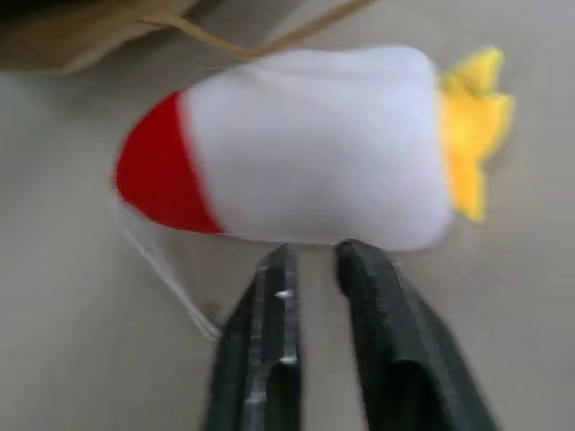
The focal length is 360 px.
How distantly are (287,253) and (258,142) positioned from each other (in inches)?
1.44

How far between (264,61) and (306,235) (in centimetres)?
5.6

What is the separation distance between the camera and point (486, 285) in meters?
0.122

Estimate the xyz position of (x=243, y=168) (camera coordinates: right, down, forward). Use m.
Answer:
(-0.012, -0.014, 0.108)

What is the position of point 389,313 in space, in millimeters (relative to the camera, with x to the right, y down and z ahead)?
(20, 18, 66)

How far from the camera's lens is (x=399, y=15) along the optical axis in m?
0.158

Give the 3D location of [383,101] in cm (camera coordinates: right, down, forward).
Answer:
(3.0, -3.4, 10.5)

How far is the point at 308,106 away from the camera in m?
0.105

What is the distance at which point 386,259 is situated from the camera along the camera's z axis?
0.267 ft

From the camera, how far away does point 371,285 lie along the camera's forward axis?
0.240ft

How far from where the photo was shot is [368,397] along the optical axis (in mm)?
68

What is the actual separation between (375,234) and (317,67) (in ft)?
0.177

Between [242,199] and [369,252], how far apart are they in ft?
0.150

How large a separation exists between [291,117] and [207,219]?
0.141ft

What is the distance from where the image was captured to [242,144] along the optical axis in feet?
0.350

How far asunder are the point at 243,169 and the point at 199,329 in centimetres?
6.0

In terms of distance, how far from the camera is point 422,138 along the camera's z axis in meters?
0.105

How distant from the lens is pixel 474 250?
12.7 cm
